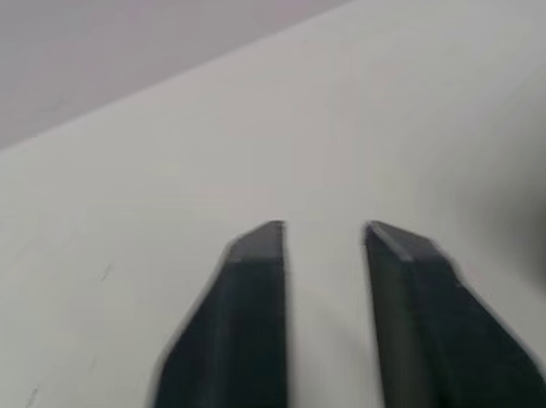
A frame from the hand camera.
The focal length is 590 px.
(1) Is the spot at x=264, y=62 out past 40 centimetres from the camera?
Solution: No
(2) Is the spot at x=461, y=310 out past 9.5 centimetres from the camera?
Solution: No
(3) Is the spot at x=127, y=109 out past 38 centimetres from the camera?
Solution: No
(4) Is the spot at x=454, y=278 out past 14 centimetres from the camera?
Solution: No
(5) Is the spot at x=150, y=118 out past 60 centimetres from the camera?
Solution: No
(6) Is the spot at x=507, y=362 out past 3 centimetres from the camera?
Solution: Yes
